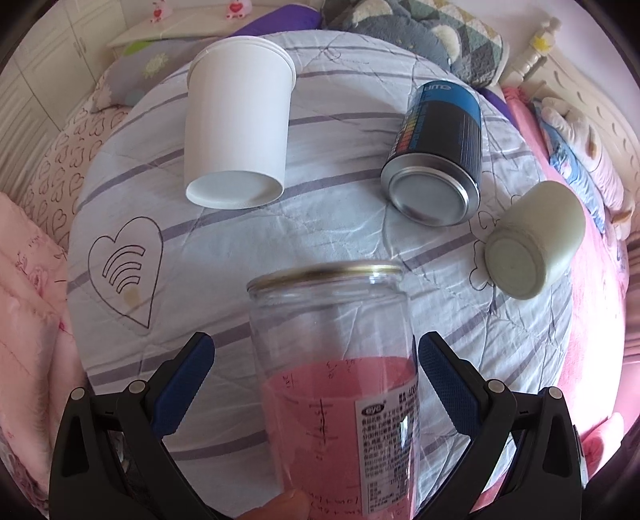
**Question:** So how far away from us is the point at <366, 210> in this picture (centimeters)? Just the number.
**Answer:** 15.6

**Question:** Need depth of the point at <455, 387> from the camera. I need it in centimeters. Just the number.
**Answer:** 7.0

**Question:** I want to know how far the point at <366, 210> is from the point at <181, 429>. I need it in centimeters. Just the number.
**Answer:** 17.8

